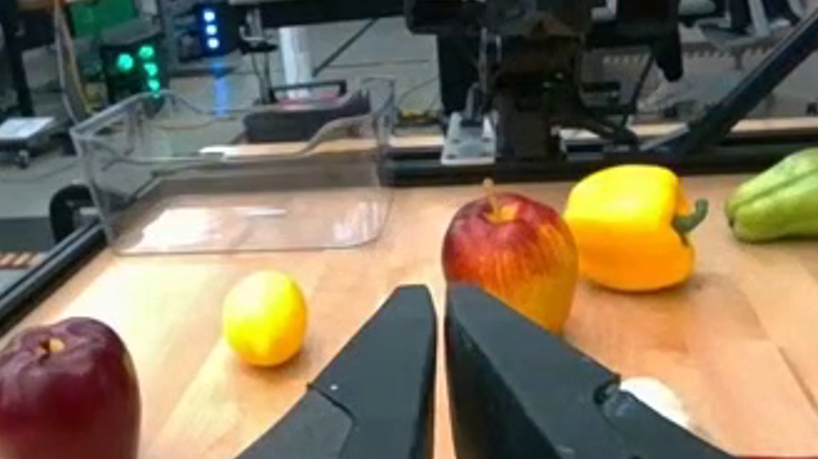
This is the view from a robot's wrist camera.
If a cloth were dragged sideways across the view toward the left, which would be the final one it met, the apple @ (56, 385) or the lemon?
the apple
If this photo were turned upside down, would the apple show up to the left or right of the lemon?
right
